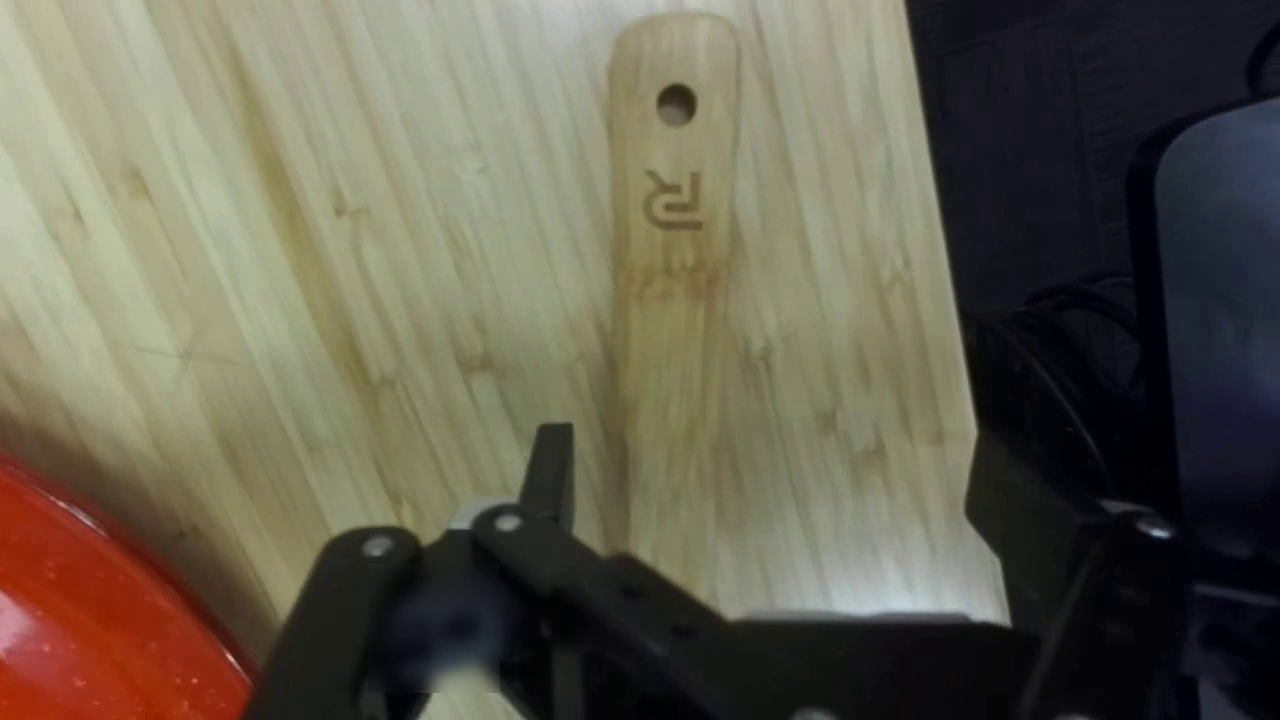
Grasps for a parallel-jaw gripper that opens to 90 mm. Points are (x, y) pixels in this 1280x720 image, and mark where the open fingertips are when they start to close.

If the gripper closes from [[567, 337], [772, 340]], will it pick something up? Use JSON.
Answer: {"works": true}

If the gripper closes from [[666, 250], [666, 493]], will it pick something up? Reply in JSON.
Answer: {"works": false, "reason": "too_narrow"}

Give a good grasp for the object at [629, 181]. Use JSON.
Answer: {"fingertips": [[564, 337], [776, 337]]}

